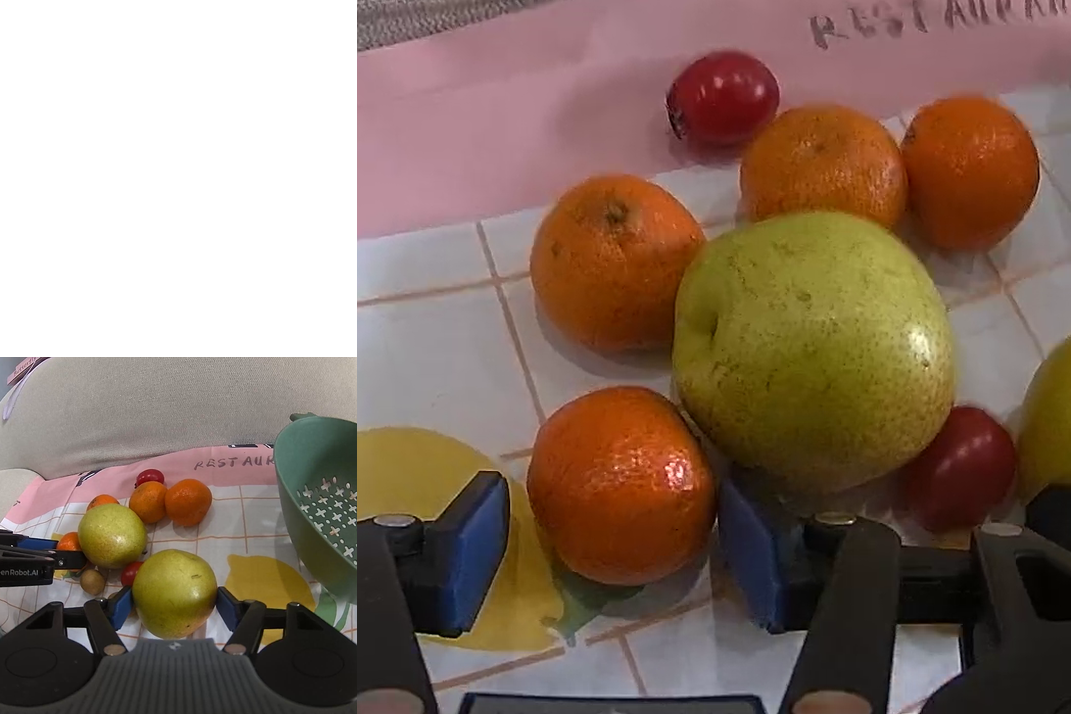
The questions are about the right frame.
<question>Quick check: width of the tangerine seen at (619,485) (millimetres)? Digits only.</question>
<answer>37</answer>
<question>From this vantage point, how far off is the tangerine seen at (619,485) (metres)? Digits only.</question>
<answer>0.146</answer>
